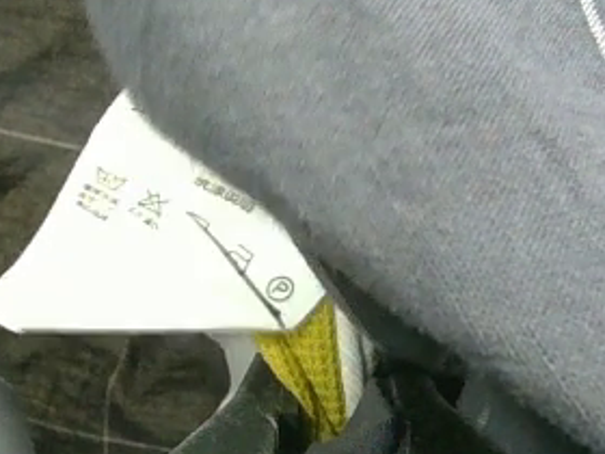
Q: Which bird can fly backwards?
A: The hummingbird
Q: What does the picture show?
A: A white care label sticks out from under grey-blue fabric, with a bit of yellow textured material below it and a dark surface with pale lines behind.
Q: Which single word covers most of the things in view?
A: Fabrics
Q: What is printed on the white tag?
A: It has laundry care symbols, including a circled letter P.
Q: From where the camera is, is the spot at column 275, row 431 the more distant one compared to the white care label at column 156, row 245? True or false?
A: false
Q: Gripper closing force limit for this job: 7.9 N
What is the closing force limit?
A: The closing force limit is 7.9 N.
